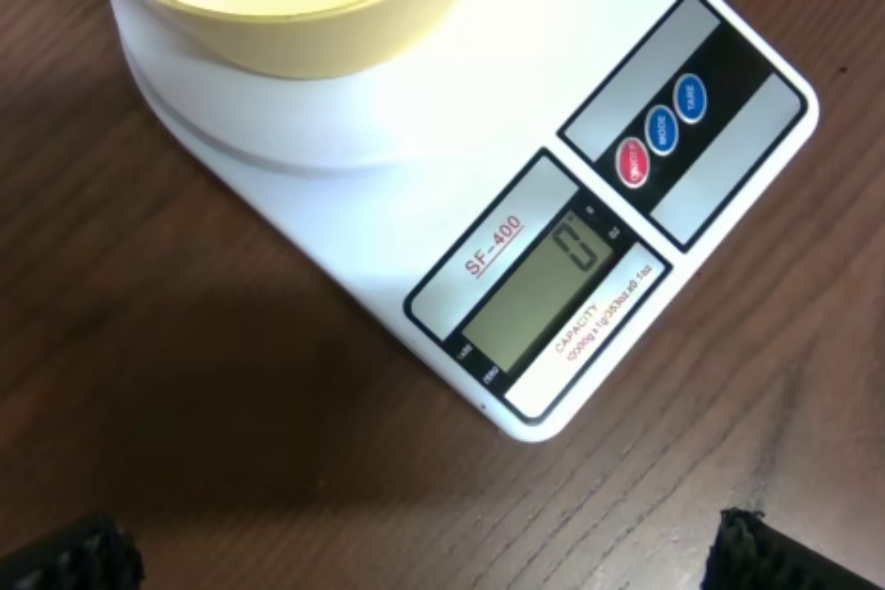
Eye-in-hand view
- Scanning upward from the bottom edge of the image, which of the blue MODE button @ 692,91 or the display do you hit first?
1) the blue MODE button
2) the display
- 2
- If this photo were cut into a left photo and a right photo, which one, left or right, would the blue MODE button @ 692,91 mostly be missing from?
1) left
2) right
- 1
